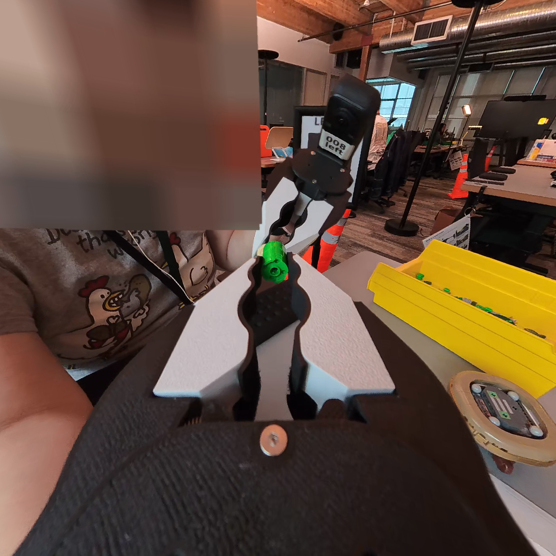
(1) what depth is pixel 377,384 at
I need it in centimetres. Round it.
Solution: 7 centimetres
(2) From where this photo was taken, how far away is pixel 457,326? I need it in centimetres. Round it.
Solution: 37 centimetres
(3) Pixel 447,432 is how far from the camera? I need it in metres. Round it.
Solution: 0.05 metres
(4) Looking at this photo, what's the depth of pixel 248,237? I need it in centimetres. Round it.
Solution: 46 centimetres
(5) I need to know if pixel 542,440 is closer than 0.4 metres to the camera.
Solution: yes
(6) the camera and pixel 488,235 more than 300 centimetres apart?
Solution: no
